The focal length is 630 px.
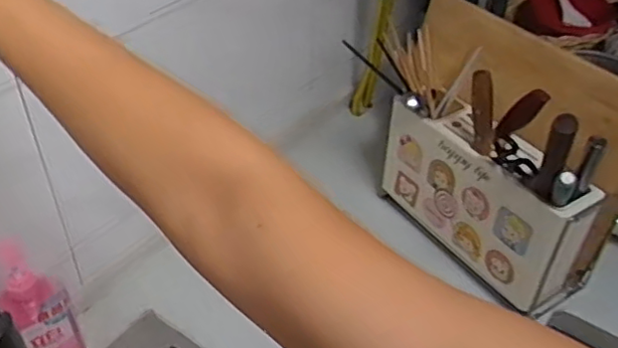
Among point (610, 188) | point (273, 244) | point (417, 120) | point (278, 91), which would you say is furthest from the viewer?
point (278, 91)

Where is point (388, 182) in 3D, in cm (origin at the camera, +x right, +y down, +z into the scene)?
(14.3, 1.5, 113.4)

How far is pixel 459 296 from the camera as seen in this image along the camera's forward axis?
295 millimetres

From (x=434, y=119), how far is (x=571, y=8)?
0.576 meters

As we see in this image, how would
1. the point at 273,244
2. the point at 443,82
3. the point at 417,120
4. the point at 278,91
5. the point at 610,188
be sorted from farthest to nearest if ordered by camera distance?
the point at 278,91 → the point at 443,82 → the point at 417,120 → the point at 610,188 → the point at 273,244

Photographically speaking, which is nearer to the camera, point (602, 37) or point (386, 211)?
point (386, 211)

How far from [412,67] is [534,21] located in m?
0.593

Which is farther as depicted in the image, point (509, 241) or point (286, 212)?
point (509, 241)

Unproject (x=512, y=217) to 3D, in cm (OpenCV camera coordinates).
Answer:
(28.5, 6.1, 89.5)

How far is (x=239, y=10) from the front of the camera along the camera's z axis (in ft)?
3.862

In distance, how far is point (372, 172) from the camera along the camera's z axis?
1244 mm

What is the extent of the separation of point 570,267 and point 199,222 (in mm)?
777

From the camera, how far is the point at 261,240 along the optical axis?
1.044ft

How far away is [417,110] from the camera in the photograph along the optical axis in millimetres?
979

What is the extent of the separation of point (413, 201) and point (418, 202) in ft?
0.046

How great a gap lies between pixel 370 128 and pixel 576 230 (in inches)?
23.81

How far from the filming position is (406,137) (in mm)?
1033

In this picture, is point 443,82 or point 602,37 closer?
point 443,82

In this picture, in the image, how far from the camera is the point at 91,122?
0.366 meters

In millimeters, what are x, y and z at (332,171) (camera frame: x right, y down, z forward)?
(44, -5, 1202)

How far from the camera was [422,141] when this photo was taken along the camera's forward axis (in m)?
1.002

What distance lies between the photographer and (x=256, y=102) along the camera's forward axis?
1243 millimetres
